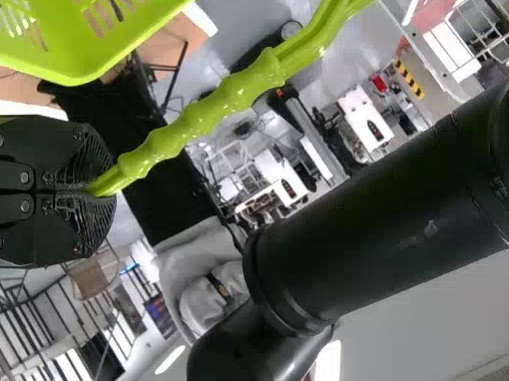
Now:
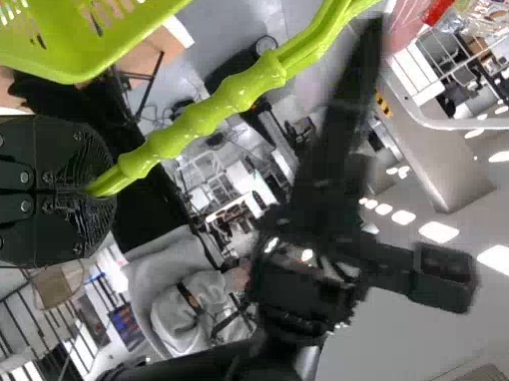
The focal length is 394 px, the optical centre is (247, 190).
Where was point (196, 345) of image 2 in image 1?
hidden
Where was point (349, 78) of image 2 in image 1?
moved
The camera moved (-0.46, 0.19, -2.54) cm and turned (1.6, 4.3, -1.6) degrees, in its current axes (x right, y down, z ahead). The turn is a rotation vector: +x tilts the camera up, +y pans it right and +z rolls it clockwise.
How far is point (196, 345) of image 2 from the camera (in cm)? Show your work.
Match in image 1: hidden, so can't triangulate
Depth ≈ 157.9 cm
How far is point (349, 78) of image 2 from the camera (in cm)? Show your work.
Match in image 1: it moved, so can't triangulate
Depth ≈ 25.6 cm
